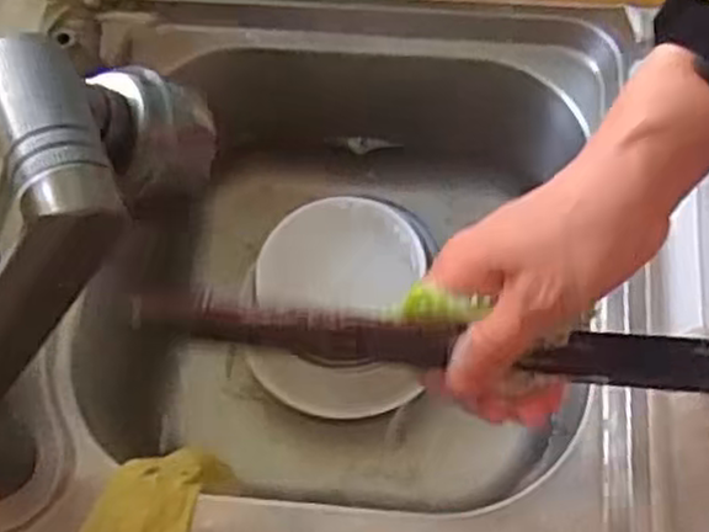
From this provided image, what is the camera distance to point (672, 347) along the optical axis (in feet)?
1.287

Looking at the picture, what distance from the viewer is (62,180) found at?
0.246 metres

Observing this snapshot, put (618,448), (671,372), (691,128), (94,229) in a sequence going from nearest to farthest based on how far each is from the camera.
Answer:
(94,229) < (691,128) < (671,372) < (618,448)

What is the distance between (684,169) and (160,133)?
0.644 feet

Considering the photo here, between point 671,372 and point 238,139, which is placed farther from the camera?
point 238,139

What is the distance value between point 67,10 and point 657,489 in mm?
443

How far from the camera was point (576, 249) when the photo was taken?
0.344m

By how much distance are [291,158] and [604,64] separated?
0.803ft

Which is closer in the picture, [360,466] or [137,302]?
[137,302]

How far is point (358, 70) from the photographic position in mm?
633

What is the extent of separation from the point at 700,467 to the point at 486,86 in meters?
0.302

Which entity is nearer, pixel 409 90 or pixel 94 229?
pixel 94 229

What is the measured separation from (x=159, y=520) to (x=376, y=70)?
0.329 meters

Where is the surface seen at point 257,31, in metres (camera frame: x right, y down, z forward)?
(-0.065, -0.159, 0.623)

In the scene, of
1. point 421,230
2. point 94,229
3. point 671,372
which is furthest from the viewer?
point 421,230

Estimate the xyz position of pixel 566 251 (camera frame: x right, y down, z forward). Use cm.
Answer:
(8.0, -0.5, 34.4)

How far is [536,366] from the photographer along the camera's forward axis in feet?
1.261

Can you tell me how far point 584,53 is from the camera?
584 millimetres

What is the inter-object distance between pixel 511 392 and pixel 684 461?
131 mm

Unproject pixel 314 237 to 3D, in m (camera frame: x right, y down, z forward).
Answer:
(-0.027, -0.019, 0.612)

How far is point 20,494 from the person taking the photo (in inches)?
19.41

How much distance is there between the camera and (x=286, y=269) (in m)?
0.615

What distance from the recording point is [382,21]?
613 millimetres
